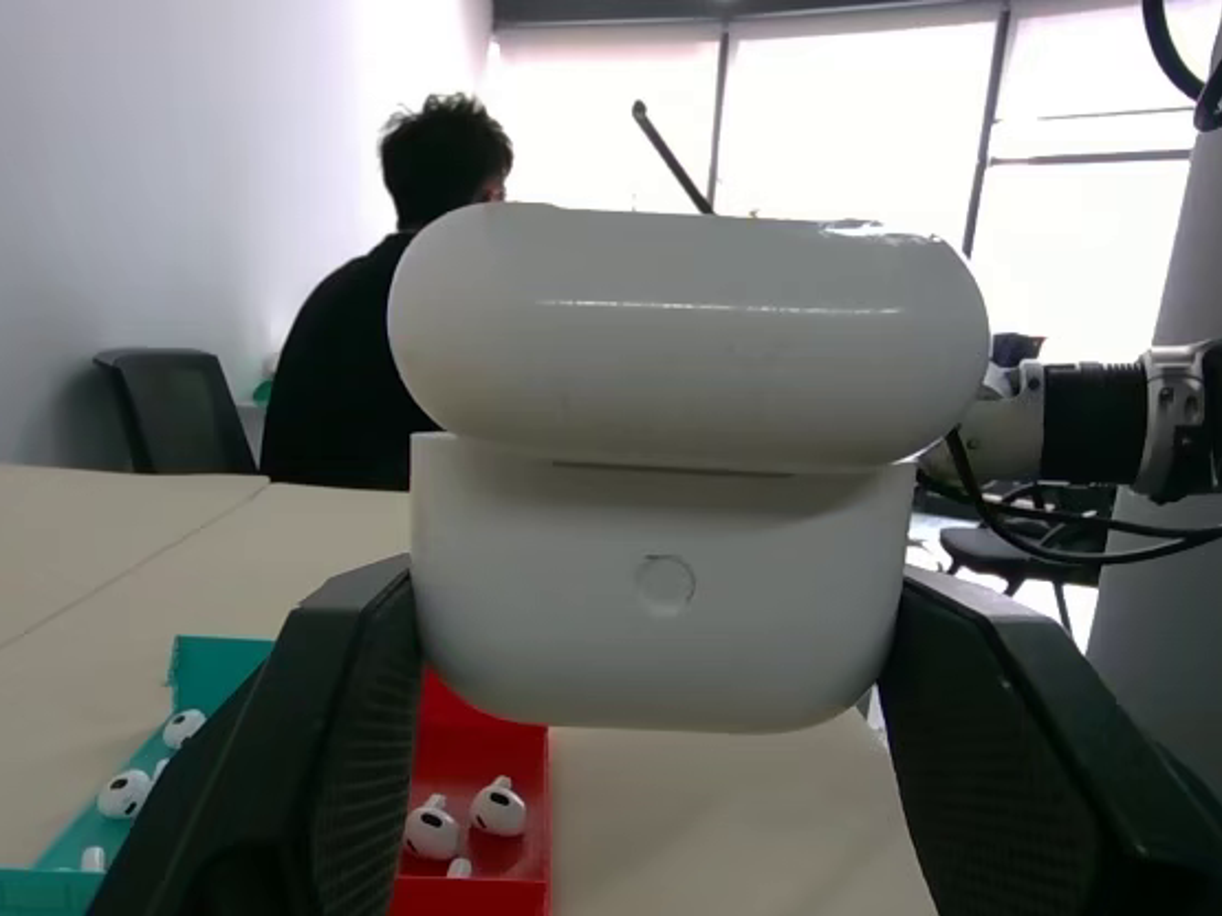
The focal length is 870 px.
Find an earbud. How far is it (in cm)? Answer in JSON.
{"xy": [496, 809], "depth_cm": 27.0}
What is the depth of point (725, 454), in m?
0.078
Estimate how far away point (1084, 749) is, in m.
0.062
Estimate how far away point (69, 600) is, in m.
0.469
